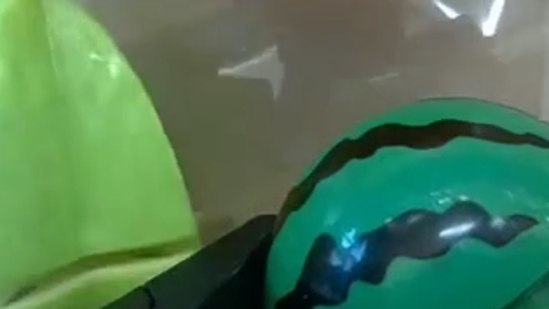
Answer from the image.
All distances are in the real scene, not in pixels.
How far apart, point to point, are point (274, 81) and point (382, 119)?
The distance is about 4.5 cm.

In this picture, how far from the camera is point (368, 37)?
Somewhere near 12.2 cm.

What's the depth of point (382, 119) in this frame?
8.6 cm or so.

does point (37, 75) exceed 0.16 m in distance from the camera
Nope.

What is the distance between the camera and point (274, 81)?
Roughly 12.7 cm from the viewpoint.

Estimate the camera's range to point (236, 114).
Maybe 12.9 cm.

